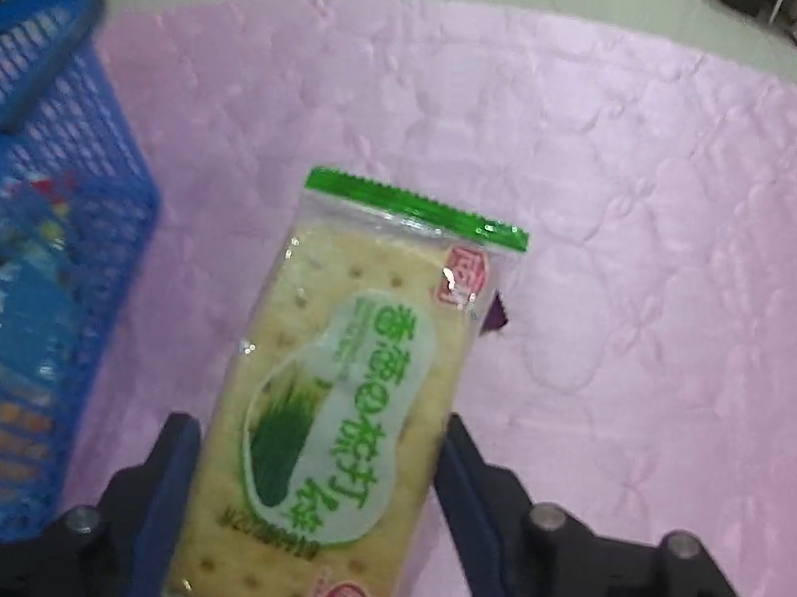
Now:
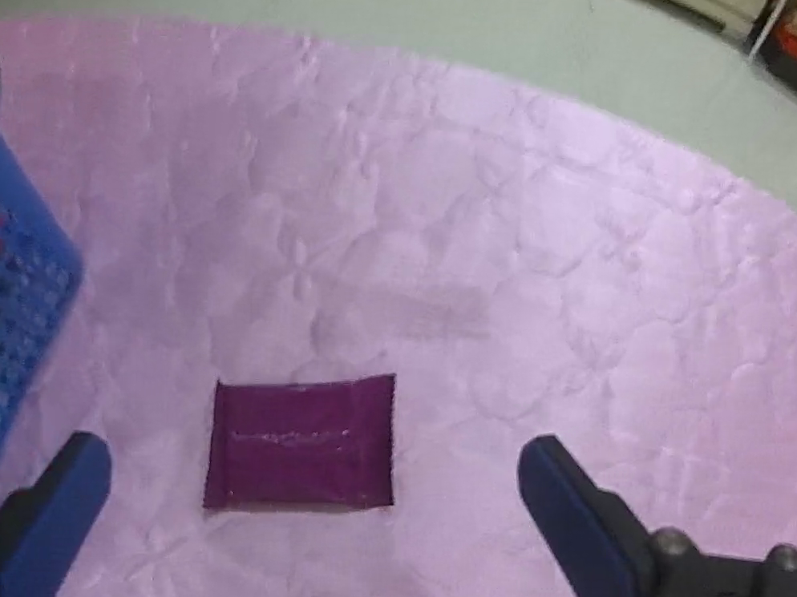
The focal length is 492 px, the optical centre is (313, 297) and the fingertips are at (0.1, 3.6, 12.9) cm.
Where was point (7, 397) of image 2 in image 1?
[98, 321]
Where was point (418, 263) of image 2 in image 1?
[467, 138]
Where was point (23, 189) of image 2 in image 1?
[103, 119]
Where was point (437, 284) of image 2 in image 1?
[488, 150]
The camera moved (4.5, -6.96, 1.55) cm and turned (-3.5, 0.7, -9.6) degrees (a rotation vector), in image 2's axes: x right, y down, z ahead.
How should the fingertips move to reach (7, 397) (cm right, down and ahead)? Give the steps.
Same point in image 1: (98, 321)
Lens distortion: too large to triangulate
Estimated depth ≈ 20.3 cm
Right of the camera ≈ -14.9 cm
Down from the camera ≈ 4.9 cm
From the fingertips = (right, down, depth) − fingertips = (-14.9, 4.9, 20.3) − (0.1, 3.6, 12.9) = (-15.0, 1.3, 7.4) cm
Between the fingers? no
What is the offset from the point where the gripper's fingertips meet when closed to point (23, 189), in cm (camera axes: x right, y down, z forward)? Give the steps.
Same point in image 1: (103, 119)
Lens distortion: too large to triangulate
Estimated depth ≈ 17.6 cm
Right of the camera ≈ -12.1 cm
Down from the camera ≈ -4.5 cm
From the fingertips = (right, down, depth) − fingertips = (-12.1, -4.5, 17.6) − (0.1, 3.6, 12.9) = (-12.2, -8.1, 4.7) cm
Between the fingers? no
